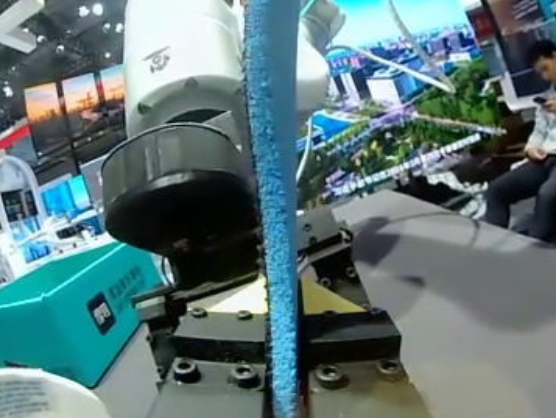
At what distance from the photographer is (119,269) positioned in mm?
542

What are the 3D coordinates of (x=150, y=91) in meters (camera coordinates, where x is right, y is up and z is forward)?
(-0.079, 0.069, 0.182)

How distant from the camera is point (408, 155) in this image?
2326mm

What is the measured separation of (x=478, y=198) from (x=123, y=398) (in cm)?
282.8

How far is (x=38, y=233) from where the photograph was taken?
4.277m

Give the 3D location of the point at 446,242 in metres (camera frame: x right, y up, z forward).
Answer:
(0.252, -0.058, 0.454)

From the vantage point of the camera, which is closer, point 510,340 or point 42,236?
point 510,340

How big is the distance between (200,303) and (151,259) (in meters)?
0.554

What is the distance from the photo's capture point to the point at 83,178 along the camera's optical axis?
218.32 inches

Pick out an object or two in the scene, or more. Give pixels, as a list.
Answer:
- insole [274, 99]

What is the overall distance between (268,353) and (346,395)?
0.022 m

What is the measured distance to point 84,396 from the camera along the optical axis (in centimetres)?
11.0

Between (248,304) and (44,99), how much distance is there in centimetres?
736.2

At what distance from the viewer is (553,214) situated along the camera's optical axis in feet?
3.439

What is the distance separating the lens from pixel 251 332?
0.271 feet

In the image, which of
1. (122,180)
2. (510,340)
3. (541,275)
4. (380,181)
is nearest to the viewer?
(122,180)

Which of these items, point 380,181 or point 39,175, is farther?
point 39,175

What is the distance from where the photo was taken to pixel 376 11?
215.0 centimetres
